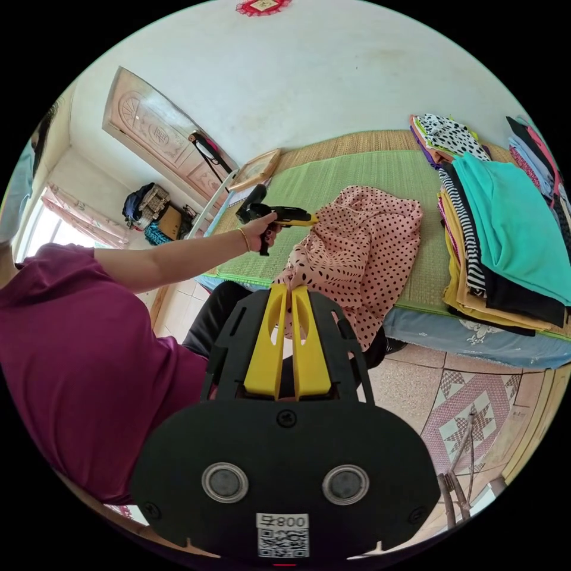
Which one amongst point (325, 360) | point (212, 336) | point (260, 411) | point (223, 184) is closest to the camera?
point (260, 411)

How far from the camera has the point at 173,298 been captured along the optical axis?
2408 millimetres

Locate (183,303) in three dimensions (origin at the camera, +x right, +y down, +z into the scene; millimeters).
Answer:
(-1525, 200, 2155)

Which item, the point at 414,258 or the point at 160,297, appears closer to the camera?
the point at 414,258

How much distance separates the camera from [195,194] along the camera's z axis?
6.028ft

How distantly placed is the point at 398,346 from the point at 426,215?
59.2 cm

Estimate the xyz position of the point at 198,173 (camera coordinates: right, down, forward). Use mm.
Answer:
(-1006, -1310, 1460)

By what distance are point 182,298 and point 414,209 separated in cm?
270.9

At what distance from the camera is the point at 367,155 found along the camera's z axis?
0.571m

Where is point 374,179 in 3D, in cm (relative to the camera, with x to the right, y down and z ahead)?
(33.6, -42.8, 51.2)

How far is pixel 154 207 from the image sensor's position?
162.0 centimetres

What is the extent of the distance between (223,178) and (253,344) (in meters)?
1.739

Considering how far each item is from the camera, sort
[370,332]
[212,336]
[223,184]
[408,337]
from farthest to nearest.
[223,184], [212,336], [408,337], [370,332]

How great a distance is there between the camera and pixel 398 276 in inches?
13.57

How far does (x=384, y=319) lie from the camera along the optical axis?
0.380m

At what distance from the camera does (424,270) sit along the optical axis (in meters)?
0.325

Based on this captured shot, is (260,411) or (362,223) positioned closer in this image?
(260,411)

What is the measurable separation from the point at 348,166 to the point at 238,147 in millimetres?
962

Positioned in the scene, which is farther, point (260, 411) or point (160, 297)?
point (160, 297)

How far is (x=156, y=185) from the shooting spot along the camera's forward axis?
61.38 inches

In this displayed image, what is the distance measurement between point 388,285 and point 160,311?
3432 millimetres

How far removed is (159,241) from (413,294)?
9.755ft

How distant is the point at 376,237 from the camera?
38.9cm
